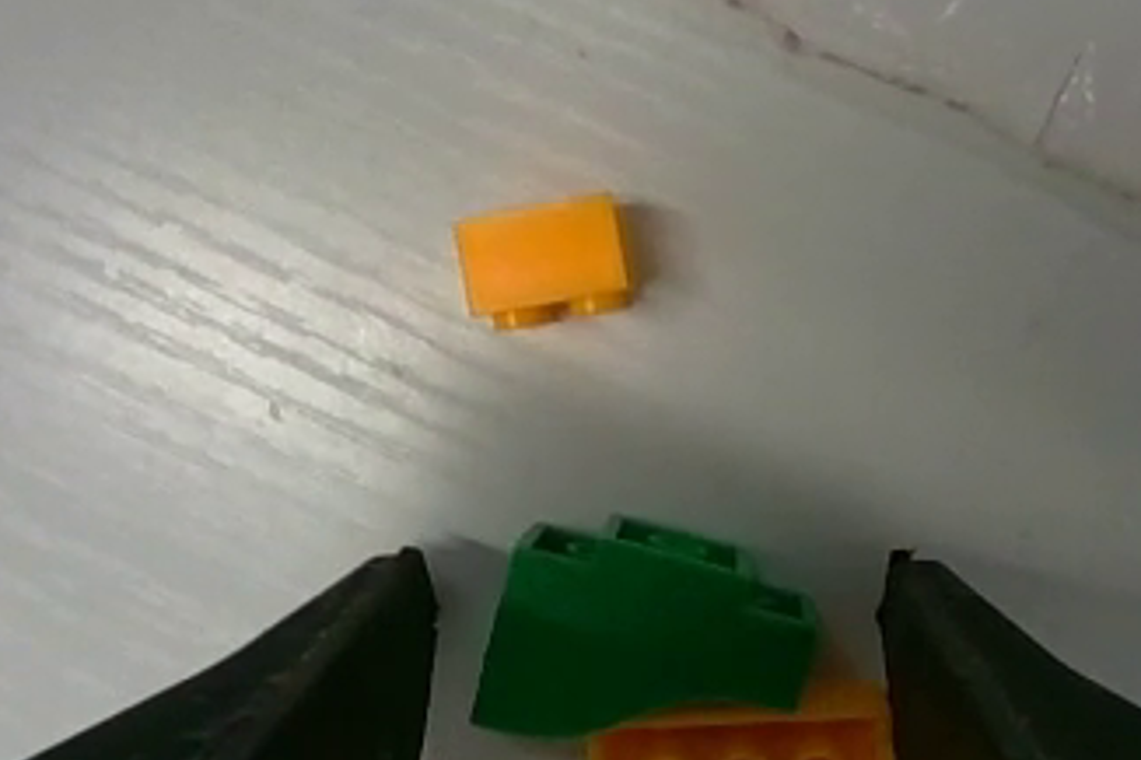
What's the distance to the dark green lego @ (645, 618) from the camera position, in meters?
0.139 meters
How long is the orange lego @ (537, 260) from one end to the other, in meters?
0.016 meters
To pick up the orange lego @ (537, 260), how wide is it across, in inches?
0.4 inches
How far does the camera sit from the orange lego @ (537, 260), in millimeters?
136 millimeters
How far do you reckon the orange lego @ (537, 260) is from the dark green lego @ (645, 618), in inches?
1.5 inches
